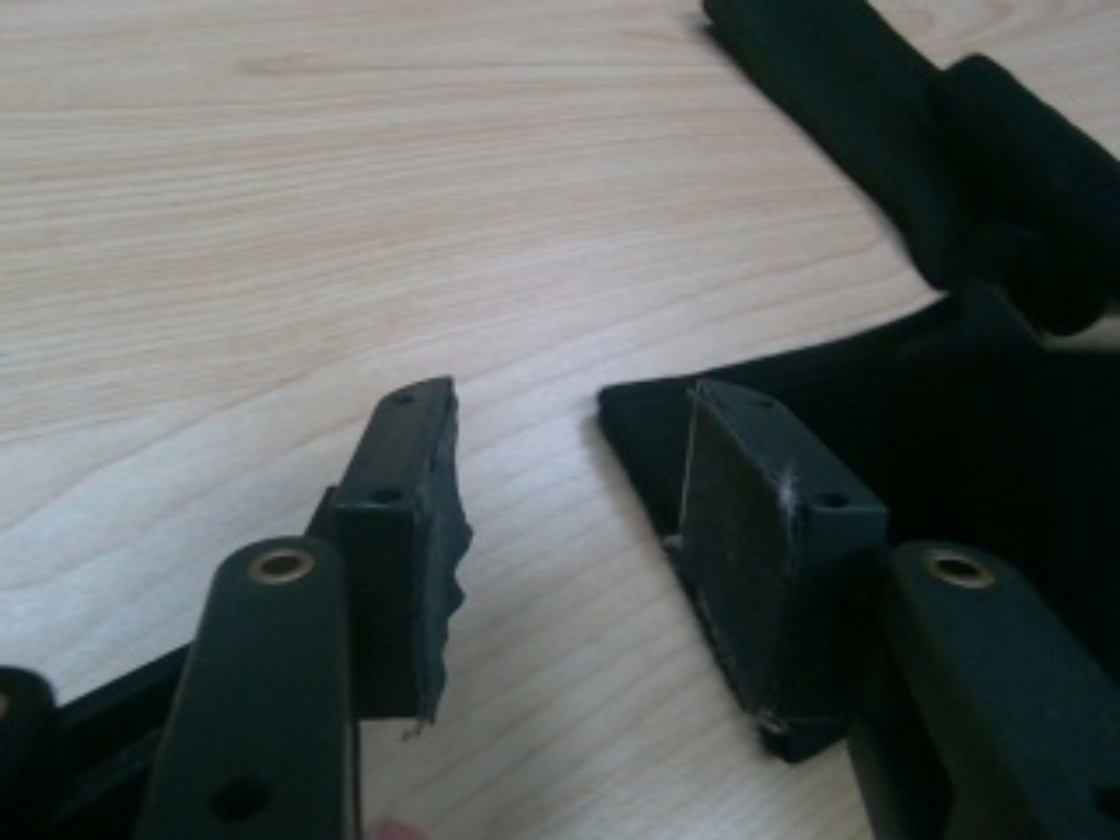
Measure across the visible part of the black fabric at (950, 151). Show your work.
Physical size ≈ 5.4 cm
Endpoints: (894, 222), (1009, 78)
Size in pixels = √((1009 − 894)² + (222 − 78)²) = 184 px
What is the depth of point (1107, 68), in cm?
29.6
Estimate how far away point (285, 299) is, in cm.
15.5
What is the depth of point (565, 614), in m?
0.133
